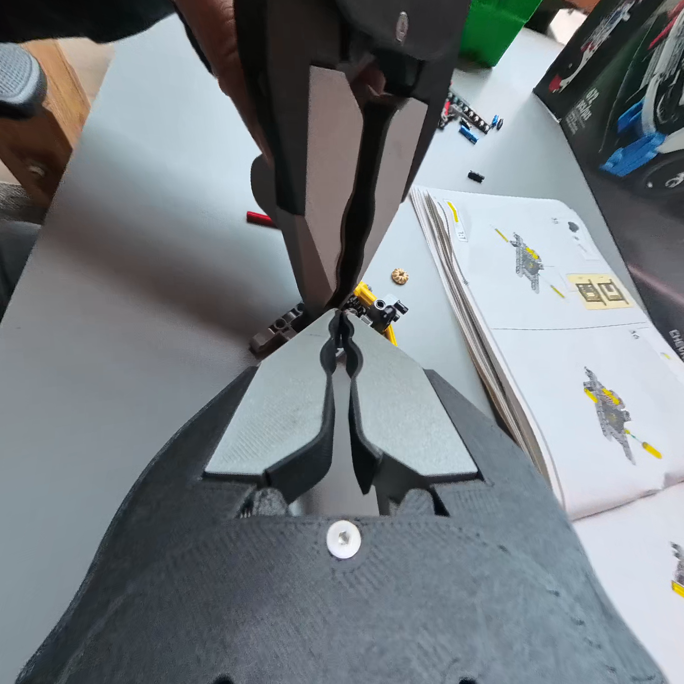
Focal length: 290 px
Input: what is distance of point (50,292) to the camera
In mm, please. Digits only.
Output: 146
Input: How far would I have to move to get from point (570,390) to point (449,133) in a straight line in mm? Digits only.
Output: 288
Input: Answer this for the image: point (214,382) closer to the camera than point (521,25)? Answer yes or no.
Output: yes
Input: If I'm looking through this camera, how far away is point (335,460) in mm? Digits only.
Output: 151
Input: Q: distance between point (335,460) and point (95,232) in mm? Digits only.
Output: 187
